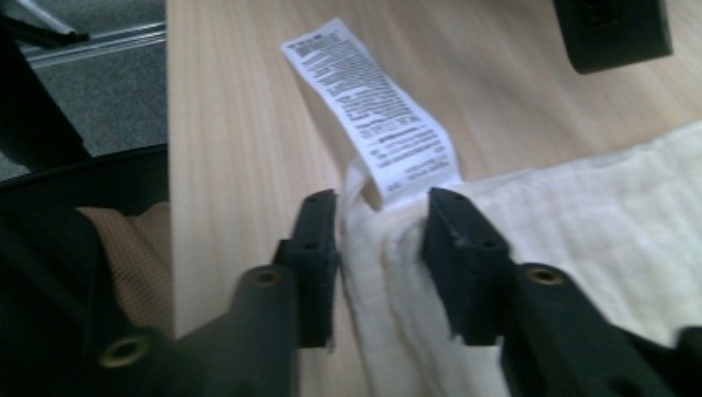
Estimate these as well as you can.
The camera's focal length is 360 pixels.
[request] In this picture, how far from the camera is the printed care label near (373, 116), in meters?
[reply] ~0.134 meters.
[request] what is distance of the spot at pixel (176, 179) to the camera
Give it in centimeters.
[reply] ~12.6 centimeters.
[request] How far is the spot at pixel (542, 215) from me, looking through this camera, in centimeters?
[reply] ~11.6 centimeters.
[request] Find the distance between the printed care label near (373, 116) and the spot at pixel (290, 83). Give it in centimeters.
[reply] ~3.7 centimeters.
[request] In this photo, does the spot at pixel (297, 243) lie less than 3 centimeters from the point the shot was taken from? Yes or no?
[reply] No.
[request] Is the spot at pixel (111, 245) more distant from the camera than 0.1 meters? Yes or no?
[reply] Yes.
